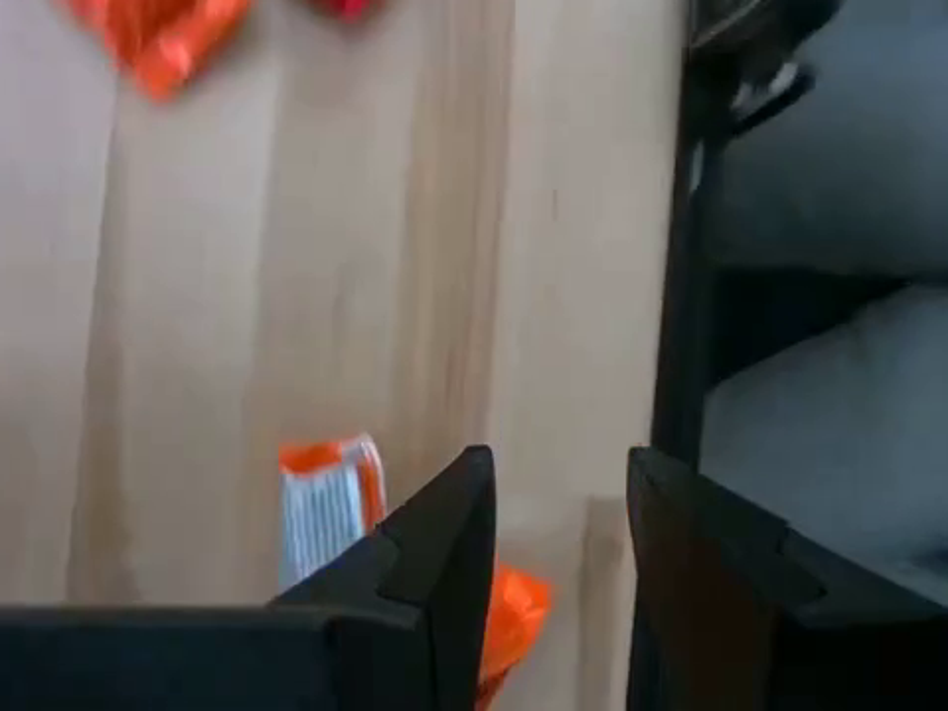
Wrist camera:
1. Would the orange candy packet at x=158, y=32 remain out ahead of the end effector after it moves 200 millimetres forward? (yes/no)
no
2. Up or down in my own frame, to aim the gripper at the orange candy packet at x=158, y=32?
It's up in the gripper's frame.
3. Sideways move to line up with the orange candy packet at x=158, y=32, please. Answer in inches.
It's 4.4 inches to the left.
